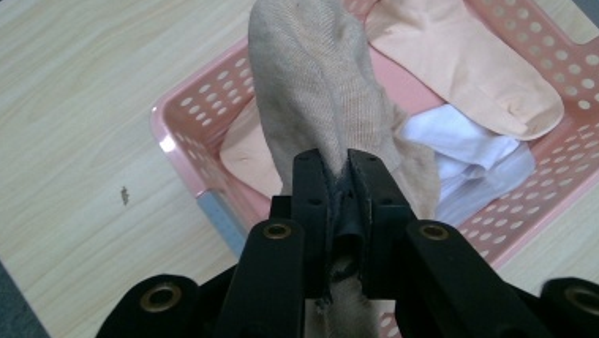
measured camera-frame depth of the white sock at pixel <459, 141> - 277 millimeters
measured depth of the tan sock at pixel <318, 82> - 108 millimeters
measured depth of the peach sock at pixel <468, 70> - 297 millimeters
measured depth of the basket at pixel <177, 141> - 215 millimeters
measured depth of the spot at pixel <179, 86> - 220 millimeters
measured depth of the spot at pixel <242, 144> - 289 millimeters
